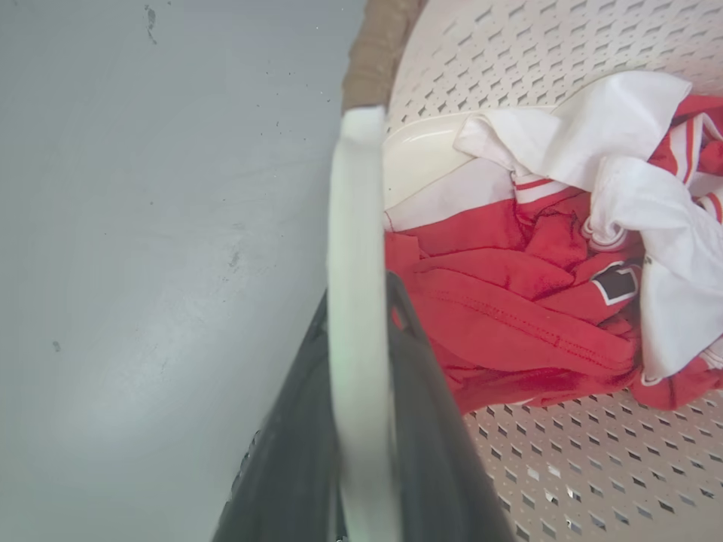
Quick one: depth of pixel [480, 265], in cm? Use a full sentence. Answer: The estimated depth of pixel [480, 265] from the camera is 21.4 cm.
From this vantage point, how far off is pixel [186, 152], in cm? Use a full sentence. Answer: Looking through the camera, pixel [186, 152] is about 32.9 cm away.
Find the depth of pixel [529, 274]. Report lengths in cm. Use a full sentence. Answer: From the viewpoint of this photo, pixel [529, 274] is 21.0 cm away.
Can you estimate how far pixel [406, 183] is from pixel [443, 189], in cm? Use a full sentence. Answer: In the real scene, pixel [443, 189] and pixel [406, 183] are separated by 2.4 cm, point to point.
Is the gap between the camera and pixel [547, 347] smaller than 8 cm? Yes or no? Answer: no
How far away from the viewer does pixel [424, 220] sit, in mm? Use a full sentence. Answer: From where the picture was taken, pixel [424, 220] is about 234 mm away.
